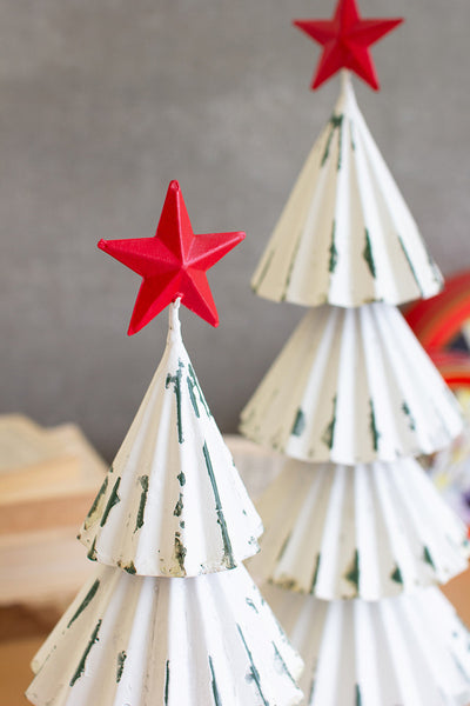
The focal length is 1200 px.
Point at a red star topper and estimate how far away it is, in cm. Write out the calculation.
Pixel: (172, 262)
Opposite edges: (136, 332), (178, 182)
Size in the image = √((178 - 136)² + (332 - 182)²) = 156 px
True size ≈ 6.3 cm
Distance from the camera = focal length · true size / size in the image = 1200 · 6.3 / 156 = 48.5 cm
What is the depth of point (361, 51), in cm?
63.8
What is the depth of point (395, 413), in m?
0.625
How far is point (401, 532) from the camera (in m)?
0.633
